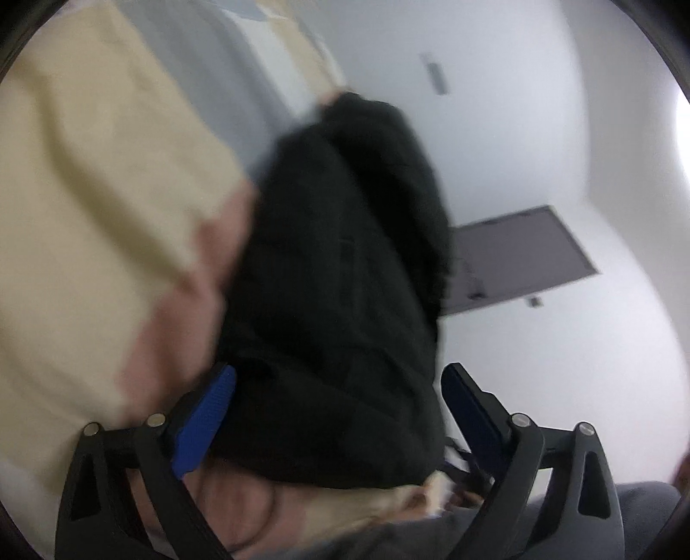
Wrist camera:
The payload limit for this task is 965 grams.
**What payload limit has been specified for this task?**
The specified payload limit is 965 grams.

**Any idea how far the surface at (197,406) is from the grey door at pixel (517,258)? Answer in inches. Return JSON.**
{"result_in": 89.4}

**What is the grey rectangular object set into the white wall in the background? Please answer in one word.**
Door

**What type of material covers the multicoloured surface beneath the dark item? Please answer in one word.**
Fabric

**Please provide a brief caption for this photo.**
Gripper over a black garment

